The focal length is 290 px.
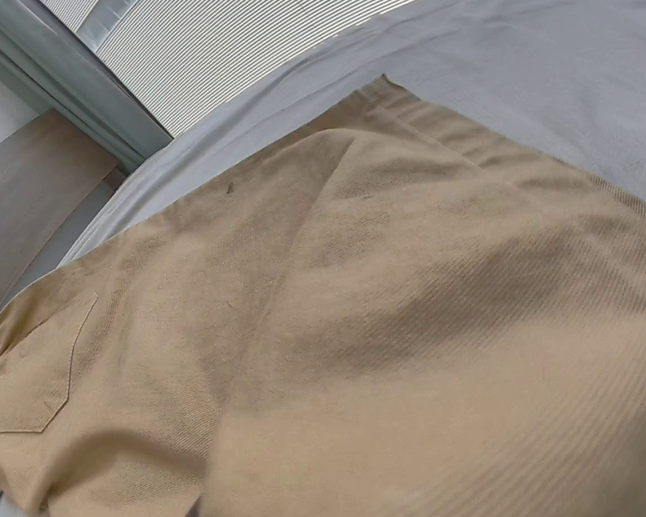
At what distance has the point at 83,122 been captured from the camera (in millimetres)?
887

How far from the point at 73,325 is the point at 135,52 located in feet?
3.831

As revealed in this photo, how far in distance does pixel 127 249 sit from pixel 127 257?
0.034 feet

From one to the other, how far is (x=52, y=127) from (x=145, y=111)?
1.292ft

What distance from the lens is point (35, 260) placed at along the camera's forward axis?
2.129ft

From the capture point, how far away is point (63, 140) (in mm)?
851

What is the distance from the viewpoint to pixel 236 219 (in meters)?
0.203

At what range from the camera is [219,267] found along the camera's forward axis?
0.551ft

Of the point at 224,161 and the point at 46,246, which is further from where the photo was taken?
the point at 46,246

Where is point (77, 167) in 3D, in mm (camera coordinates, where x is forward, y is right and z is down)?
(881, -925, -395)

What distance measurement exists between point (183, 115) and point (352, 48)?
875 millimetres

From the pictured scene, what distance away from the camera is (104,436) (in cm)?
10.4

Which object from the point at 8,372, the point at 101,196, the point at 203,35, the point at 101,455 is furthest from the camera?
the point at 101,196

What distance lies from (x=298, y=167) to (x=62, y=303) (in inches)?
9.40

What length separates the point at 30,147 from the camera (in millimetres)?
720

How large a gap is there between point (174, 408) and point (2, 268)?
38.38 inches

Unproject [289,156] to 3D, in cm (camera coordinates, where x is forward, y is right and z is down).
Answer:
(21.3, -2.3, -7.6)

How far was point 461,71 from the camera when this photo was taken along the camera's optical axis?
18.3 cm

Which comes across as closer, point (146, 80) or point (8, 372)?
point (8, 372)

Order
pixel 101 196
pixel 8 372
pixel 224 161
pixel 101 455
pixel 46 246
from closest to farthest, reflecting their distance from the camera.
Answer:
1. pixel 101 455
2. pixel 8 372
3. pixel 224 161
4. pixel 46 246
5. pixel 101 196

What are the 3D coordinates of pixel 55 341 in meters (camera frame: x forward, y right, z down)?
(0.182, -0.233, 0.067)

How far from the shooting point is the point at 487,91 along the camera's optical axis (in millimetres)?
151

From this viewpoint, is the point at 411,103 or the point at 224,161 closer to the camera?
the point at 411,103
